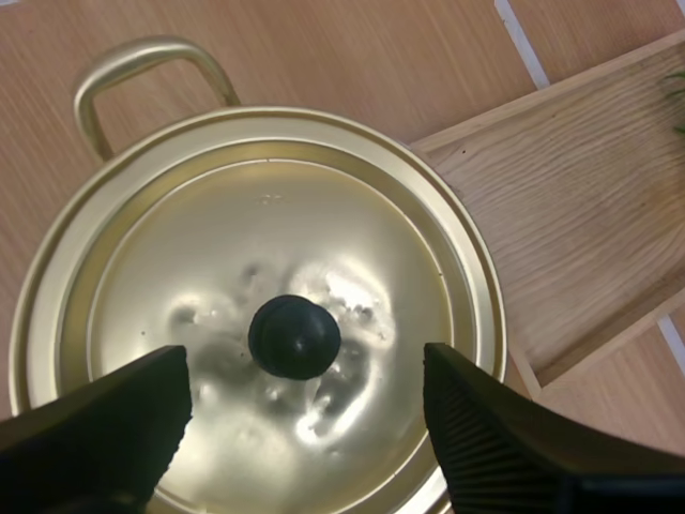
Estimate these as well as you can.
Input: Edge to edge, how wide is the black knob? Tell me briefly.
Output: That'd be about 2.9 cm.
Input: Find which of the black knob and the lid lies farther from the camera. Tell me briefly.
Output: Looks like the lid.
